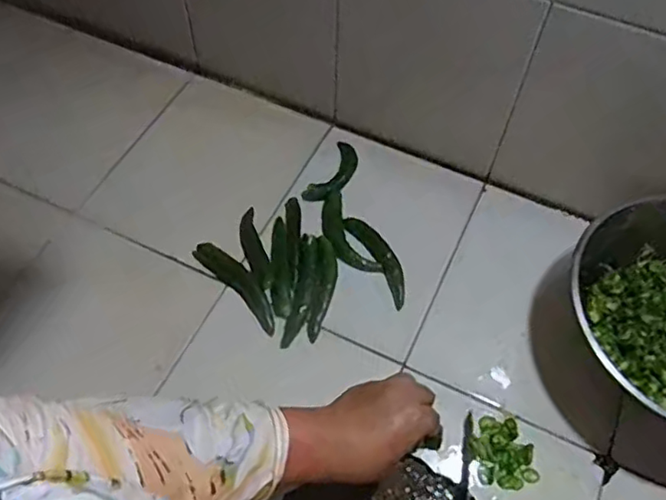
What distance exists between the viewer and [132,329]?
0.625 m

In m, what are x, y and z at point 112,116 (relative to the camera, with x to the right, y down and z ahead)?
(-0.309, -0.186, 0.848)

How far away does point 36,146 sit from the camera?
826 millimetres

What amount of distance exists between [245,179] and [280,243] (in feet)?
0.450

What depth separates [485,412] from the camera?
0.575 meters

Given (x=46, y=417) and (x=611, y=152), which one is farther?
(x=611, y=152)

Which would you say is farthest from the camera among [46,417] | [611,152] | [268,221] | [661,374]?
[611,152]

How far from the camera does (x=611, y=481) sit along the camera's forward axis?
547 millimetres

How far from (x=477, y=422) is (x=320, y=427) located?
7.02 inches

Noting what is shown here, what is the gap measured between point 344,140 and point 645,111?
36.1 cm

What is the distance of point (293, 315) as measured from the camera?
24.36 inches

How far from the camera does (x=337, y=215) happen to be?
0.693m

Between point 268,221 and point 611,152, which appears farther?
point 611,152

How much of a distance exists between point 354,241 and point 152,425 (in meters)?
0.335

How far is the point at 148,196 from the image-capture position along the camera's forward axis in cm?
75.1

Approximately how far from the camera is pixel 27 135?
2.706ft

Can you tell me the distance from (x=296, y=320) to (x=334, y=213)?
0.470 ft

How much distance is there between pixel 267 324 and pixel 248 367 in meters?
0.047

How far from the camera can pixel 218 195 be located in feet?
2.490

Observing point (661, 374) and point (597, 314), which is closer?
point (661, 374)

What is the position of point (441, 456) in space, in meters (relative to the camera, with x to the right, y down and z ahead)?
(0.098, 0.187, 0.550)

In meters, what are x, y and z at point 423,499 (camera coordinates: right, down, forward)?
(0.081, 0.224, 0.544)

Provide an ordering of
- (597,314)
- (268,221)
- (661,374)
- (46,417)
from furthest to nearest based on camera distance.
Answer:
(268,221) > (597,314) > (661,374) > (46,417)
